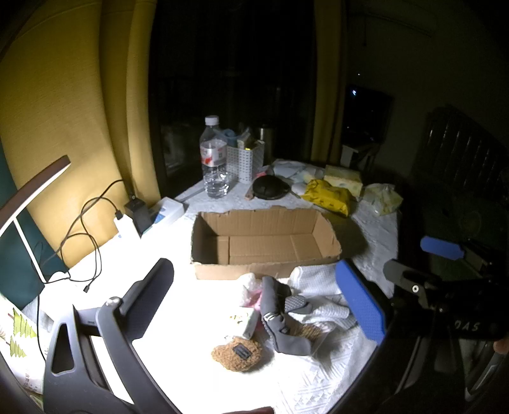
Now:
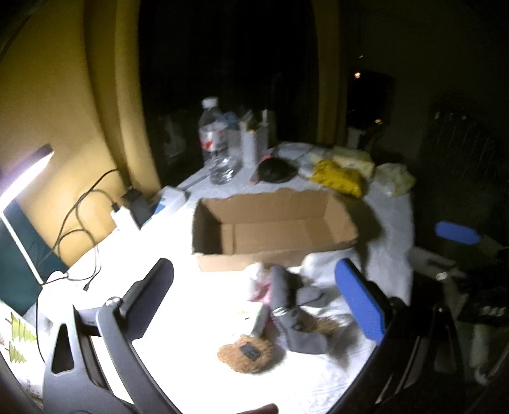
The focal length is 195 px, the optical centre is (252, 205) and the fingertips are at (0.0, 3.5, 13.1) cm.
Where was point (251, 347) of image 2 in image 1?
[242, 348]
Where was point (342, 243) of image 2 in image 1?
[328, 258]
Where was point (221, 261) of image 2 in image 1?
[216, 270]
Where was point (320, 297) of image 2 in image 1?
[305, 305]
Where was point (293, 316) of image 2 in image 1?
[281, 321]
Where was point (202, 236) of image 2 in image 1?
[200, 247]
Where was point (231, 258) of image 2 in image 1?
[226, 268]
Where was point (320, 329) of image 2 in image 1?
[305, 334]
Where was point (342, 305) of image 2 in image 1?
[325, 313]
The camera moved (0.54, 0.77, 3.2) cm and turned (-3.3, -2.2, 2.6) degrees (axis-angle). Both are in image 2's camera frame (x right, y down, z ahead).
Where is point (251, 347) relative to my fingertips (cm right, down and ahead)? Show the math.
Same point in image 1: (242, 348)
Lens distortion: too large to triangulate
Estimated depth ≈ 19.4 cm
Right of the camera ≈ -0.2 cm
Down from the camera ≈ 17.5 cm
From the fingertips = (right, down, depth) - fingertips = (-0.2, 17.5, 19.4) - (0.0, 3.5, 13.1) = (-0.2, 14.0, 6.3) cm
Between the fingers? no
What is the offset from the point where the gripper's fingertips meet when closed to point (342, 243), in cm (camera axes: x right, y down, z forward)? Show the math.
Same point in image 1: (328, 258)
Lens distortion: small
With the camera's turn undone = (328, 258) rotated by (3.3, 2.2, -2.6) degrees = (338, 243)
Disparity in x = 338 - 342 = -4 px, too small to triangulate
Estimated depth ≈ 27.6 cm
Right of the camera ≈ 13.8 cm
Down from the camera ≈ 5.9 cm
From the fingertips = (right, down, depth) - fingertips = (13.8, 5.9, 27.6) - (0.0, 3.5, 13.1) = (13.8, 2.4, 14.5) cm
Between the fingers? no
